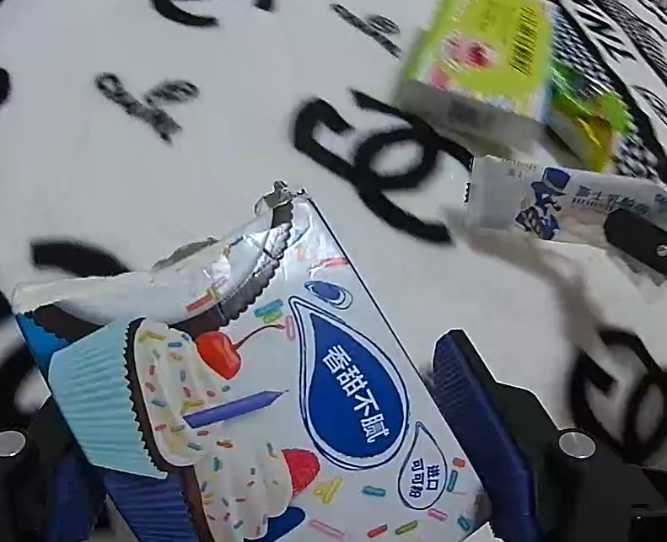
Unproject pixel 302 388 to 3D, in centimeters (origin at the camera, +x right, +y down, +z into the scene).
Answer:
(-0.5, 1.8, 7.7)

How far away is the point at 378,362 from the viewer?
0.270 feet

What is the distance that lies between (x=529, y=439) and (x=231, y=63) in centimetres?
27.0

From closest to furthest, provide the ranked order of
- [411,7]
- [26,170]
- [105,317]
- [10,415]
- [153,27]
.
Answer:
1. [105,317]
2. [10,415]
3. [26,170]
4. [153,27]
5. [411,7]

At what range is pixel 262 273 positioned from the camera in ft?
0.26

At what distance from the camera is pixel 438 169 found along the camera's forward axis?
286 mm

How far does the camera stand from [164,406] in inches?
2.69

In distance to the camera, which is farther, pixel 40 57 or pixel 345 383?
pixel 40 57

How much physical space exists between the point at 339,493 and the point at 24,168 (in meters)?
0.20

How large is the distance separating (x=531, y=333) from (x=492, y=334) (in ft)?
0.08

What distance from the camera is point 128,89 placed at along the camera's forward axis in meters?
0.25

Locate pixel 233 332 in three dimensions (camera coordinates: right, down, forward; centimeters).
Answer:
(-1.4, 0.9, 7.5)

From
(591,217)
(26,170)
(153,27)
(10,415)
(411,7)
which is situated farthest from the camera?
(411,7)

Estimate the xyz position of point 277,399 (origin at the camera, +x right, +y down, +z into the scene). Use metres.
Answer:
(-0.008, 0.019, 0.075)

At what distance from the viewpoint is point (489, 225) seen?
0.26 m

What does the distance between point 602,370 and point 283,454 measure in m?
0.23

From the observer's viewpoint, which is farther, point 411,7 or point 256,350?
point 411,7

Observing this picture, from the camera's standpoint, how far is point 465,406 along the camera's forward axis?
97 millimetres

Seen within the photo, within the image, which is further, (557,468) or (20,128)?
(20,128)

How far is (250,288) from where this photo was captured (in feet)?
0.25

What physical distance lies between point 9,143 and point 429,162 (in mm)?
224

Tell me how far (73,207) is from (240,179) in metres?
0.08

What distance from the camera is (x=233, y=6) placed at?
32.5 centimetres
